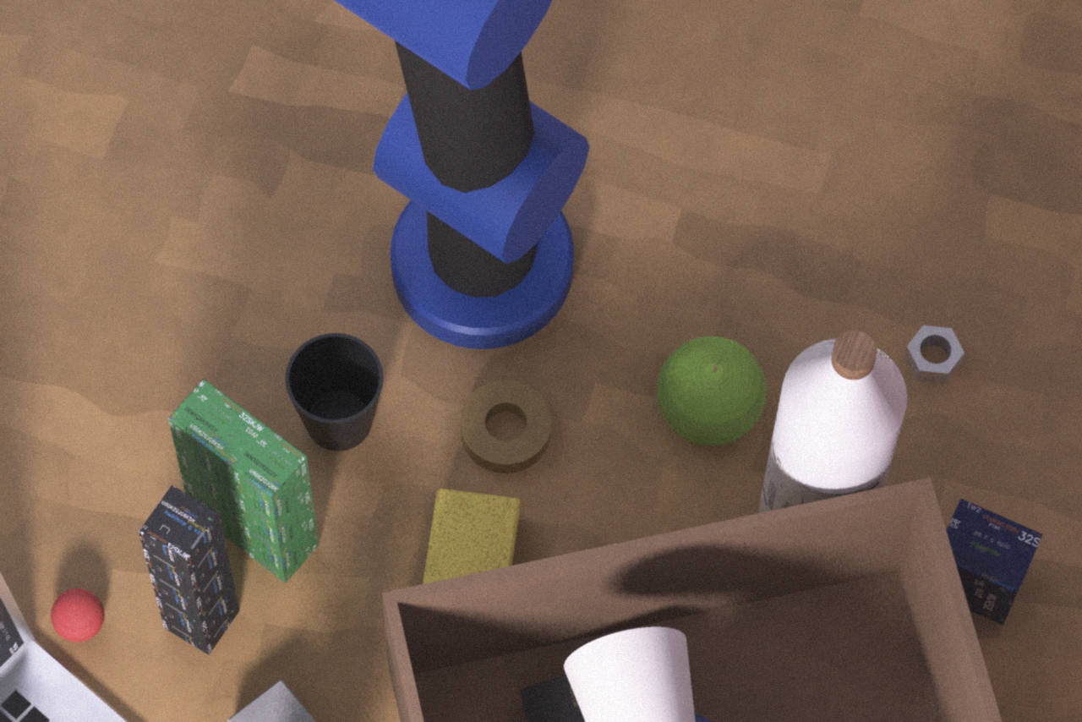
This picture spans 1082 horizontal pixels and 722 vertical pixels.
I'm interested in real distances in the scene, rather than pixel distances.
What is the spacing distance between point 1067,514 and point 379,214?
23.09 inches

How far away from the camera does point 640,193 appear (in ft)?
9.069

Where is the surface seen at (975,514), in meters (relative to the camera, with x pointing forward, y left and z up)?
(2.580, -0.322, -0.114)

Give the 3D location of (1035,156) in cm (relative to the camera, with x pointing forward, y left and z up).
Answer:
(278.1, -39.5, 16.3)

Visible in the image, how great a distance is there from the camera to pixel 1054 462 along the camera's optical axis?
267.7cm

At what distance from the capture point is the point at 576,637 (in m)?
2.607

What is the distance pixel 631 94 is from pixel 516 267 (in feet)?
0.722

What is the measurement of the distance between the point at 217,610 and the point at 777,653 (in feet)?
1.375

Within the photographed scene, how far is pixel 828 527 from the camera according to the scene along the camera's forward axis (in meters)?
2.509

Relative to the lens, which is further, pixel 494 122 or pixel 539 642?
pixel 539 642

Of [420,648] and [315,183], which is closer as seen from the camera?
[420,648]

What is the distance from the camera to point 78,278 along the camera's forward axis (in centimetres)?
272.9

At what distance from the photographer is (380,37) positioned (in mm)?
2817

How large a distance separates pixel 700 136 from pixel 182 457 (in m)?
0.521

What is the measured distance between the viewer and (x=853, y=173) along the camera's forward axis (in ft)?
9.099

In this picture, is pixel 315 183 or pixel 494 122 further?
pixel 315 183

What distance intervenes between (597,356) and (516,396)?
0.257 feet

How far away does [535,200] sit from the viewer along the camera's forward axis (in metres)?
2.522

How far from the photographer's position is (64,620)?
8.462 ft

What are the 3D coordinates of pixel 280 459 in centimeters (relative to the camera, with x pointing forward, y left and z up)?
(247.3, 18.5, -7.0)

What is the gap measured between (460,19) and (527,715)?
59.9cm
